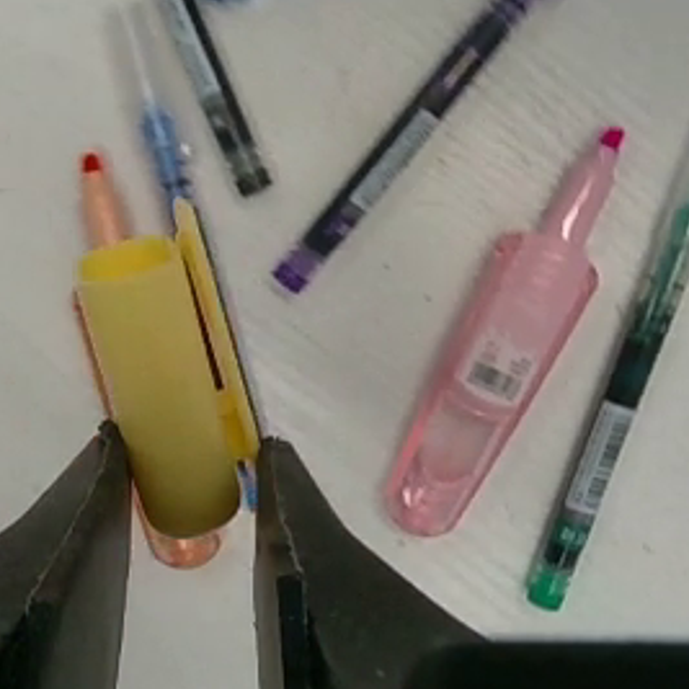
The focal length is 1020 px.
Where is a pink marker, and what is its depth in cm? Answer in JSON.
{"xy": [538, 279], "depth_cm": 25.5}
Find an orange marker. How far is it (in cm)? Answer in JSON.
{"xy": [101, 202], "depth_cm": 27.4}
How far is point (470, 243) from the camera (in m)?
0.27
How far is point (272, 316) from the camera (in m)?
0.28
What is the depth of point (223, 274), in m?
0.28
